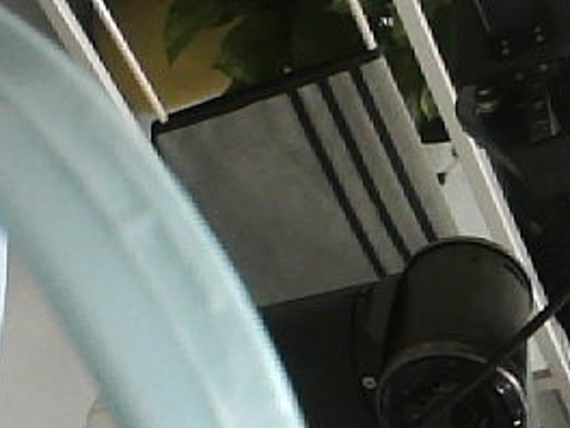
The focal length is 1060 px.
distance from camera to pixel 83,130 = 79mm
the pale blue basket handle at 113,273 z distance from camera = 76mm
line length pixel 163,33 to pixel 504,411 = 1380mm
